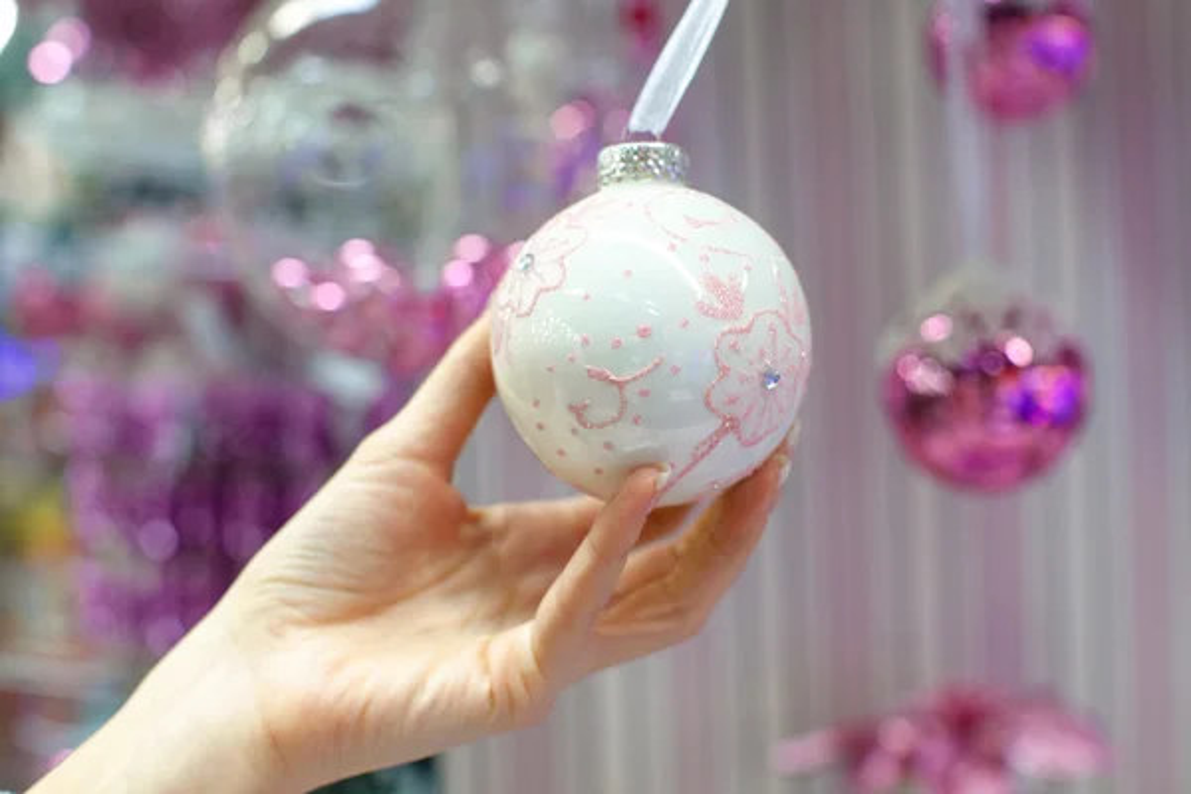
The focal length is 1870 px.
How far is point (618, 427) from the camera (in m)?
0.466
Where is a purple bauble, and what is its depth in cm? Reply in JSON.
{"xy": [985, 386], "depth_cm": 65.1}
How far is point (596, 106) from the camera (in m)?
0.690
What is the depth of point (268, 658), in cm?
51.3
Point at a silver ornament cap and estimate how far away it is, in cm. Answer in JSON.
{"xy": [644, 163], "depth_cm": 49.9}
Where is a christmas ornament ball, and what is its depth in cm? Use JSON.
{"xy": [652, 336], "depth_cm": 46.0}
